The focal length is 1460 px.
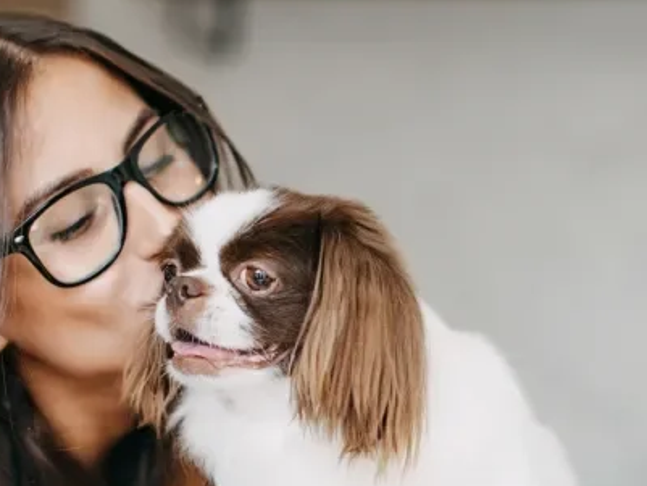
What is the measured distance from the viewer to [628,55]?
2735mm

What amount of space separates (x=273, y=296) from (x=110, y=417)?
266 mm

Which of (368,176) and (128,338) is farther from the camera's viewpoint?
(368,176)

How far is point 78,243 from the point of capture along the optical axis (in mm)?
1057

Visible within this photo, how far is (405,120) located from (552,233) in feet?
1.17

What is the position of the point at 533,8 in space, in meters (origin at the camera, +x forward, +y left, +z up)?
(2.78, -0.40, 0.44)

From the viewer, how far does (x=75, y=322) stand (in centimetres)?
108

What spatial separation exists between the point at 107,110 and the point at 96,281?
0.42 feet

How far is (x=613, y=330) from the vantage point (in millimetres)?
2716

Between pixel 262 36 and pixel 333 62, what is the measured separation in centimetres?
15

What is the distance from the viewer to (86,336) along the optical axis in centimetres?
109

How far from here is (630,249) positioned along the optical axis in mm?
2712

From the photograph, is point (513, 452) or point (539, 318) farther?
point (539, 318)

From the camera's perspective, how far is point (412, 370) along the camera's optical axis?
3.02ft

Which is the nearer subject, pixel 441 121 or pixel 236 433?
pixel 236 433

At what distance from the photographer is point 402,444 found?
2.98 ft

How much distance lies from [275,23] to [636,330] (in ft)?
3.00

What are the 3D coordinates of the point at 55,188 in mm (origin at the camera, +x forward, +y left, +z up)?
(1035, 186, 38)

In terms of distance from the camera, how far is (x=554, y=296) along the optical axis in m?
2.74

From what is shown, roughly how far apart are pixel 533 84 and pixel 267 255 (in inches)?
74.3

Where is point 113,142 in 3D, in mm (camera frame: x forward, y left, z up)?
(1074, 151, 72)
